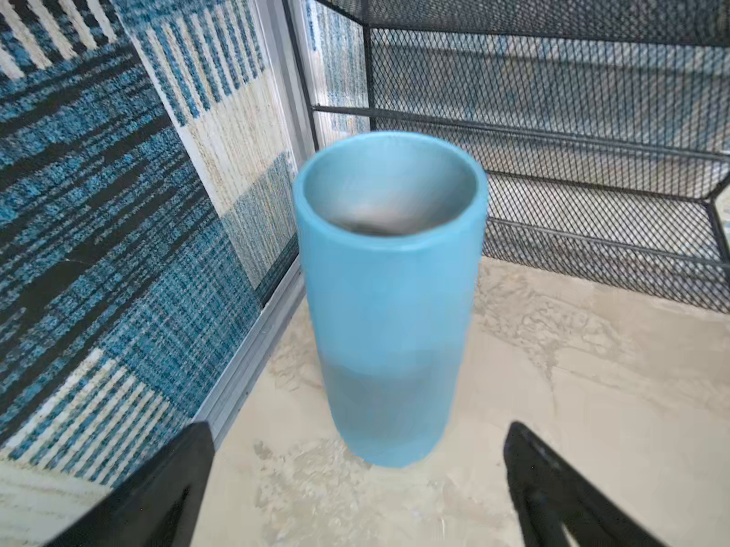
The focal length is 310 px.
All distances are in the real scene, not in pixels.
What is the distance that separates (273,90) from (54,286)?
26.3 centimetres

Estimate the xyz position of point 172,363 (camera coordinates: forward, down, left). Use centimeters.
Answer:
(29.7, 8.2, 18.8)

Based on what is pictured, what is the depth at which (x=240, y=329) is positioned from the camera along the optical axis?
0.388m

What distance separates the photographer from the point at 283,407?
27.3 centimetres

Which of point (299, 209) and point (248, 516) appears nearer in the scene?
point (299, 209)

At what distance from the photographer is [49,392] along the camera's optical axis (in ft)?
0.668

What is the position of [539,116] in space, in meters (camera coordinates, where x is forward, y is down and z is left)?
(0.279, -0.135, -0.158)

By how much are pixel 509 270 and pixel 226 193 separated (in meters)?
0.317

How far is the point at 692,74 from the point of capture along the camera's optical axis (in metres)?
0.224

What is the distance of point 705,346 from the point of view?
0.915 feet

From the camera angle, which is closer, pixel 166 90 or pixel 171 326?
pixel 166 90

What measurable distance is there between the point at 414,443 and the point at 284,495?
4.27 inches

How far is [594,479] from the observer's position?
8.90 inches

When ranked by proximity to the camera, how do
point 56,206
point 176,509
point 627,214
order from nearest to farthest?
point 176,509, point 56,206, point 627,214

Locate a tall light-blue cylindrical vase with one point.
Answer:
(388,294)

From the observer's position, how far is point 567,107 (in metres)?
0.268

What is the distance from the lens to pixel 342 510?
0.225 metres

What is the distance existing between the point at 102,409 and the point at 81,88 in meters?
0.220
